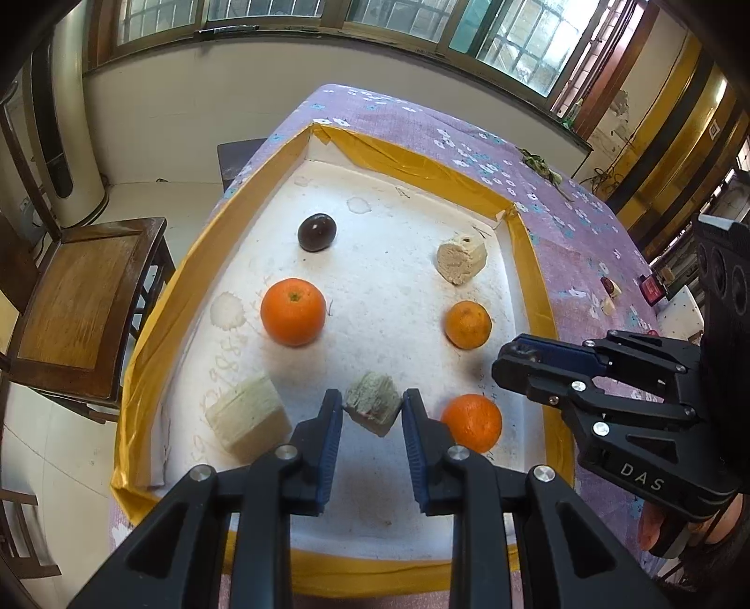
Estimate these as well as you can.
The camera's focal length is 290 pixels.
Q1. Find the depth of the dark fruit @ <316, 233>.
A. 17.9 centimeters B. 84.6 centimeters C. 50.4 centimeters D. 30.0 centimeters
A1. A.

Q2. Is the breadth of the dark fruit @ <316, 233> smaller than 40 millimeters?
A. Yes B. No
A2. A.

